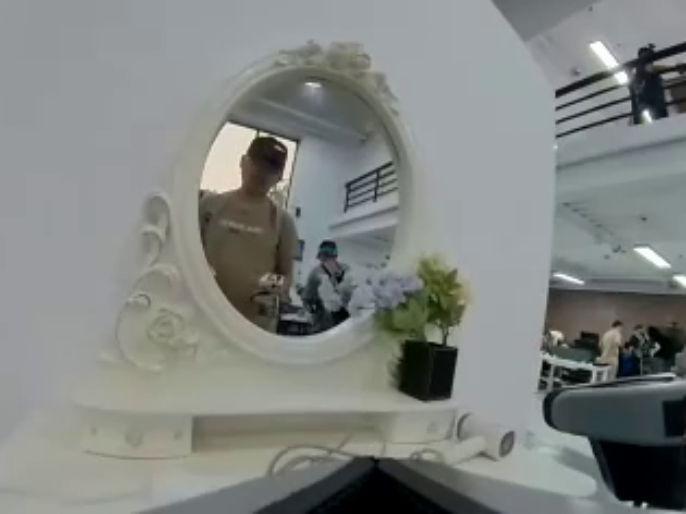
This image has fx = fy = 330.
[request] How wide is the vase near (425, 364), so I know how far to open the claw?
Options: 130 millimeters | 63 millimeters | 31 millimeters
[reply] 130 millimeters
